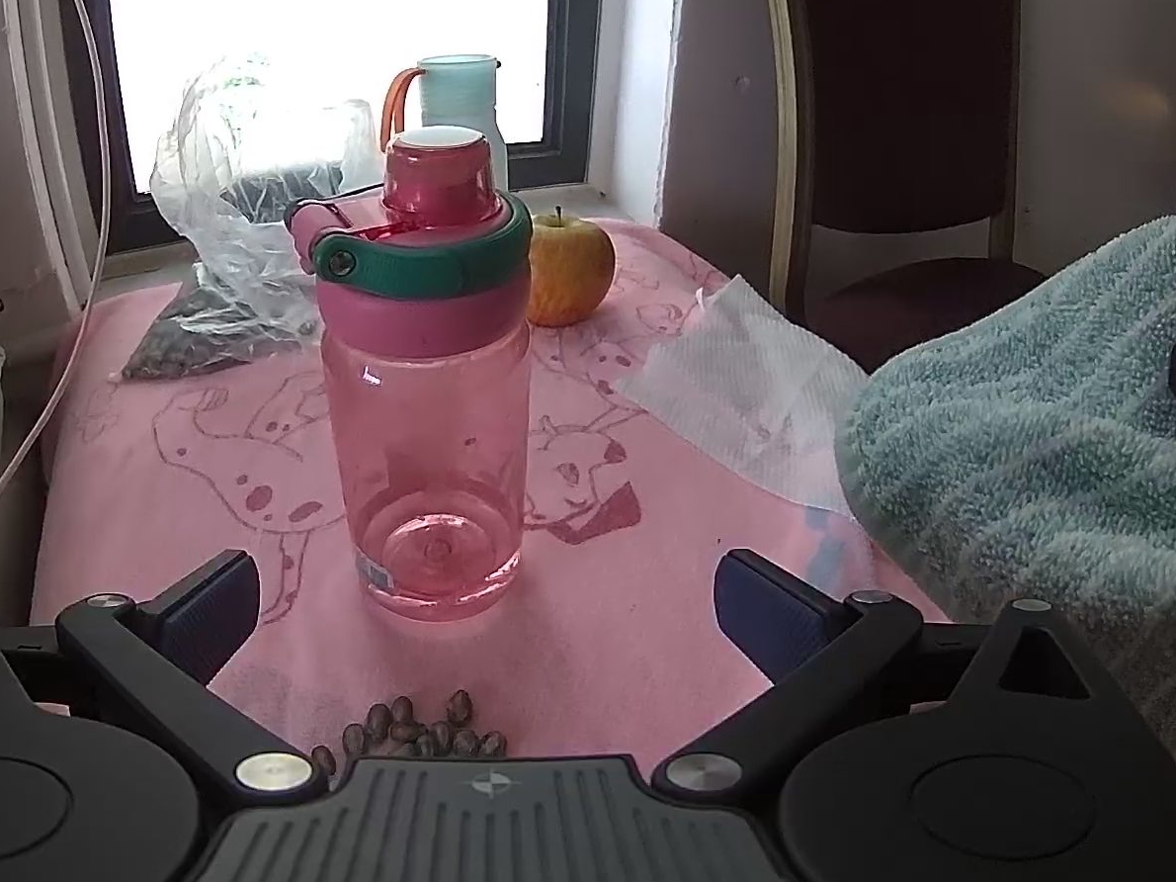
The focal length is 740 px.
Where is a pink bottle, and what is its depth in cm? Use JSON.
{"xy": [421, 260], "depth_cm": 19.7}
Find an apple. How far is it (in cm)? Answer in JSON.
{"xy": [569, 251], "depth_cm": 45.9}
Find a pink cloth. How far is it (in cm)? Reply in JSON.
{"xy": [602, 653], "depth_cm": 27.5}
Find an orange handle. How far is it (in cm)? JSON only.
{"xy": [398, 85], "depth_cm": 44.0}
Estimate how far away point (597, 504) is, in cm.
34.7
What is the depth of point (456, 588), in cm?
27.5
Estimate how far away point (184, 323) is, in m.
0.45
